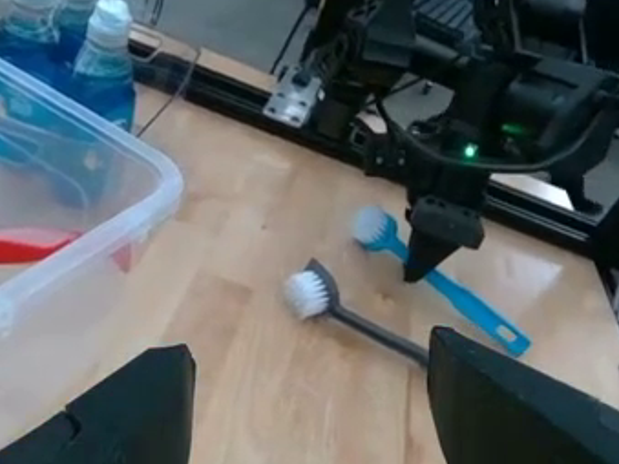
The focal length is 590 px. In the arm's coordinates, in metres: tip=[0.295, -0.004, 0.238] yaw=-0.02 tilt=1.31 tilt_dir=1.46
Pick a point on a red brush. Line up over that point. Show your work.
Red brush: at (8, 251)
Going straight down, the gripper lands: below the image
Gap right in the image ≈ -0.106 m
Gap up in the image ≈ 0.198 m
Image right, in the arm's axes = (cos(yaw), sin(yaw)) = (cos(-0.02), sin(-0.02)) = (1.000, -0.020)
Image up, in the arm's axes = (-sin(yaw), cos(yaw)) = (0.020, 1.000)
Move = gap right · image right + gap up · image up = -0.106 · (1.000, -0.020) + 0.198 · (0.020, 1.000) = (-0.102, 0.200) m
Target = tip + move = (0.295, -0.004) + (-0.102, 0.200) = (0.193, 0.196) m
Length of the move = √((-0.102)² + 0.200²) = 0.225 m
Lined up to begin with (within 0.02 m)? 0.225 ≥ 0.02, so no
